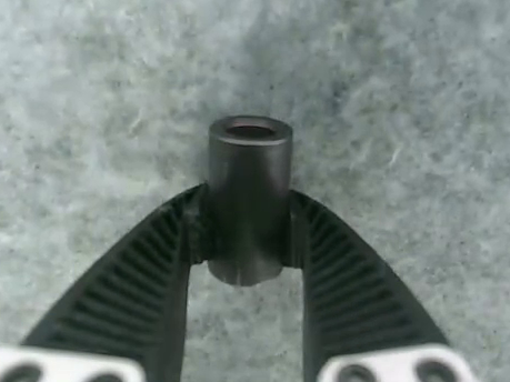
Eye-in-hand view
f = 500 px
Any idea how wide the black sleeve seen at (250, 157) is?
0.7 inches
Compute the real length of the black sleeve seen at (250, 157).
1.5 inches
